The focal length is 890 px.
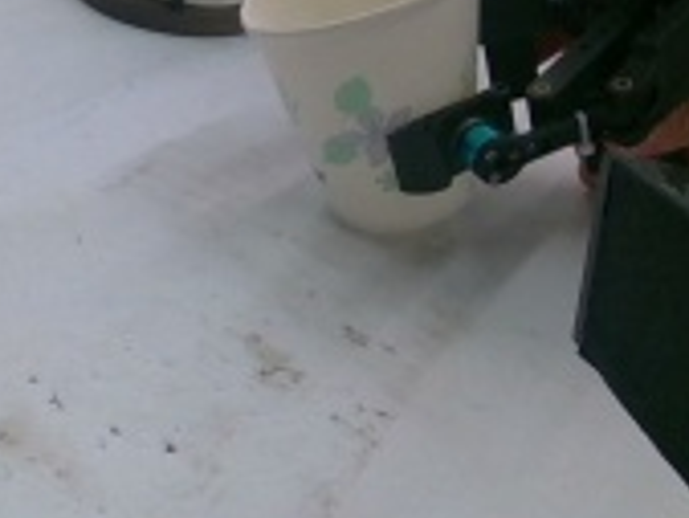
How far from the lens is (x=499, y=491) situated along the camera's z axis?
0.766 feet

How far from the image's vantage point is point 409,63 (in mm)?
268

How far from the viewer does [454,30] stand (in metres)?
0.271

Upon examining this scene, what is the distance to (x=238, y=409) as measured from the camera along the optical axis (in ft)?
0.751

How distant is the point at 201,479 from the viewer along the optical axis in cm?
20.7

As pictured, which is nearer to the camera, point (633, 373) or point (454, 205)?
point (633, 373)

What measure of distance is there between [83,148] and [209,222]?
2.30 inches

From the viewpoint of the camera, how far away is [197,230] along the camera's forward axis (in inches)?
11.35

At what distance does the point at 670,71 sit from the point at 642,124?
0.061ft

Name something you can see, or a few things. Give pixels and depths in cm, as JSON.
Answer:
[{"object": "cup", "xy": [368, 75], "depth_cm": 26.8}]

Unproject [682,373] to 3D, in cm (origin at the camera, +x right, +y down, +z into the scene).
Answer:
(3.1, 1.1, 9.2)

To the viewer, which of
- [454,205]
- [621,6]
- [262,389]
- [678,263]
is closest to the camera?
[678,263]

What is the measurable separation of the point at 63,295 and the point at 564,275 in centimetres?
17.7

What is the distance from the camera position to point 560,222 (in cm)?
36.3

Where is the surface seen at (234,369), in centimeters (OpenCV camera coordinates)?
(-3.0, 3.0, 24.1)

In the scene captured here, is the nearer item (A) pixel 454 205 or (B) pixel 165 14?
(A) pixel 454 205

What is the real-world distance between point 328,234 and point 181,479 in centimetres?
12.3

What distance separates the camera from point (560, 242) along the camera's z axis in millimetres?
348
